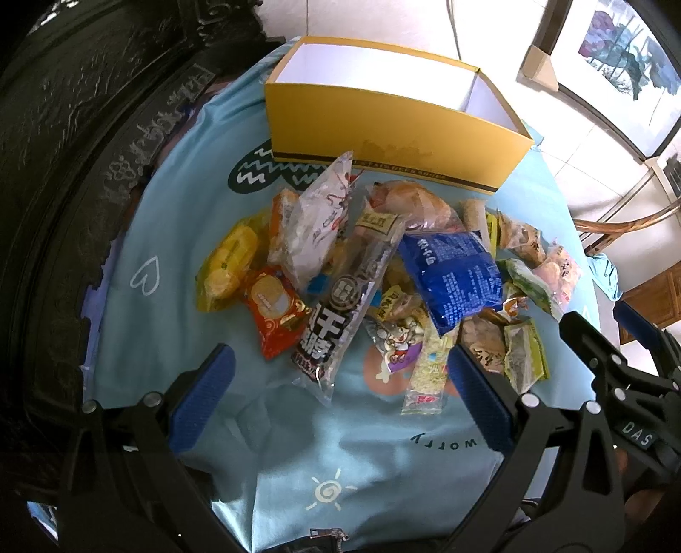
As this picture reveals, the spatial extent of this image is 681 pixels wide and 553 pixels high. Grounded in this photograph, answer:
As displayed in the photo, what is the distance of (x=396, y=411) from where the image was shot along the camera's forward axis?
0.216 meters

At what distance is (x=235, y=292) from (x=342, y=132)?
8.34 inches

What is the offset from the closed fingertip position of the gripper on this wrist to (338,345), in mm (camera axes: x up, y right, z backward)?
(-20, -1, -63)

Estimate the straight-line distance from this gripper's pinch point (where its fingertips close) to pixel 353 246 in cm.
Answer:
9.9

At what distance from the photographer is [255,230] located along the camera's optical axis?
246mm

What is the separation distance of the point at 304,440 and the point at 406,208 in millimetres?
243

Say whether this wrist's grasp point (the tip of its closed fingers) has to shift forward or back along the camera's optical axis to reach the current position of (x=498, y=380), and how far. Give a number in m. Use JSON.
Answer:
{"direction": "back", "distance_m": 0.056}

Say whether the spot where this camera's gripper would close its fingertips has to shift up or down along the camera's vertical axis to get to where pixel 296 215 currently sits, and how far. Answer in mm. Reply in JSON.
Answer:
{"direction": "up", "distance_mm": 76}

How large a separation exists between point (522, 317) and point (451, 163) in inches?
8.37

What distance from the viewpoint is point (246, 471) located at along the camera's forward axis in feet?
0.594

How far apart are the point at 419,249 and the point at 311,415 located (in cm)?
17.5

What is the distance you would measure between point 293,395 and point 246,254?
0.137 meters

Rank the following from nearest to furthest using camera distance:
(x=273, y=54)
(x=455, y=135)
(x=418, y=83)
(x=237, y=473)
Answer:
(x=237, y=473) → (x=455, y=135) → (x=273, y=54) → (x=418, y=83)

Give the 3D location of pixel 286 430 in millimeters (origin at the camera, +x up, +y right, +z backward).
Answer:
(-143, -49, -202)

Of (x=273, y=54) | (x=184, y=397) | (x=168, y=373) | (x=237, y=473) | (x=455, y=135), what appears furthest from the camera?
(x=273, y=54)

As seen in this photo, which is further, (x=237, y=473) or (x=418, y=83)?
(x=418, y=83)

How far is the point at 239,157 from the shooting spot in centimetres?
33.5

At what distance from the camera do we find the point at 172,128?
287 mm

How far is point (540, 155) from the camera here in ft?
1.329

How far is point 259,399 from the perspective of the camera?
211 mm

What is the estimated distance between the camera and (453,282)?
19.9 centimetres

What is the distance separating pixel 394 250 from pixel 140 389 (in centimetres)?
29.1

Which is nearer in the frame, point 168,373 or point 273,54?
point 168,373

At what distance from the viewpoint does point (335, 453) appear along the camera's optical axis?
7.76 inches

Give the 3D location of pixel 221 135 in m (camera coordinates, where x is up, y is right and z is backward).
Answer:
(0.225, -0.195, -0.356)

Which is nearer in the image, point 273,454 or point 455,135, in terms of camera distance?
point 273,454

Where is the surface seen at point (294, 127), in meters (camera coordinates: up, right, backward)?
(0.170, -0.054, -0.272)
